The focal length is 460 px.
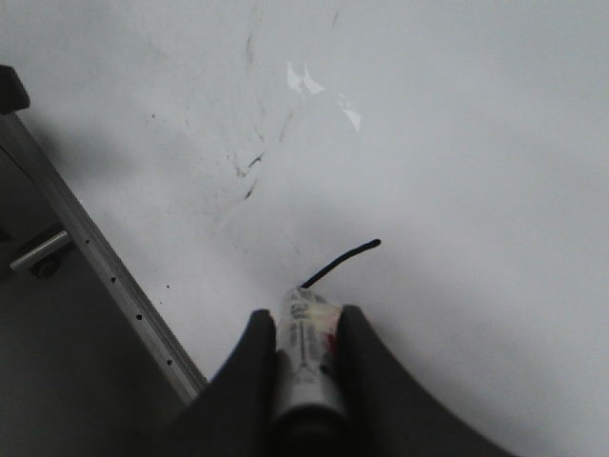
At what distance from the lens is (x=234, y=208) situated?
22.3 cm

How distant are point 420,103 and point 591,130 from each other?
56mm

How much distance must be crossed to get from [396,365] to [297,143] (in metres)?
0.132

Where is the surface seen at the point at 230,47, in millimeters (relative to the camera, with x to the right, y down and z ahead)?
(-36, -80, 219)

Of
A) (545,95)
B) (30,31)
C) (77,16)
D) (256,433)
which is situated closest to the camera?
(256,433)

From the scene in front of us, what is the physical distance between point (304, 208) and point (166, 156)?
0.295ft

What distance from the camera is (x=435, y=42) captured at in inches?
6.60

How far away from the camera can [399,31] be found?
0.573ft

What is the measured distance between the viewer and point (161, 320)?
0.256 meters

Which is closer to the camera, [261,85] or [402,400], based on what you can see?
[402,400]

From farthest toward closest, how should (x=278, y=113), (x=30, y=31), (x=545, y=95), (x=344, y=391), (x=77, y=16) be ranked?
(x=30, y=31)
(x=77, y=16)
(x=278, y=113)
(x=545, y=95)
(x=344, y=391)

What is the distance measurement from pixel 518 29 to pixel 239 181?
0.424ft

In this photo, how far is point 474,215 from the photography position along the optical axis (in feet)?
0.537

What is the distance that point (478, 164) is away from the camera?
162 millimetres

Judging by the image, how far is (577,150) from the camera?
146mm

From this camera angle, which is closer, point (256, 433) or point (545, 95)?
point (256, 433)

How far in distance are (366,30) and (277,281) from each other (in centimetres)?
11.2

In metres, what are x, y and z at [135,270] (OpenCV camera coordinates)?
(-0.098, 0.030, 0.266)

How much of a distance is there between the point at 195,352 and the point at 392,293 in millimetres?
116

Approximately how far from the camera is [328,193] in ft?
0.640

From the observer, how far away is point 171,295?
0.820 feet

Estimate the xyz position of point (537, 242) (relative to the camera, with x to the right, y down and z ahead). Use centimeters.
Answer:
(7.5, 0.8, 15.4)
